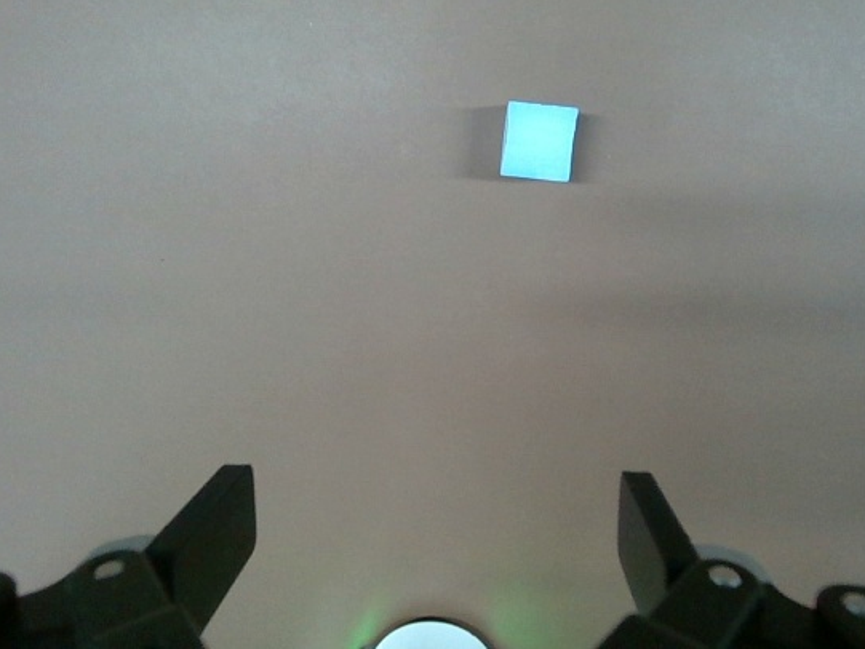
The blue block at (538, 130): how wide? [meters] approx. 0.059 meters
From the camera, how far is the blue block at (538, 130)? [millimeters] approx. 518 millimeters
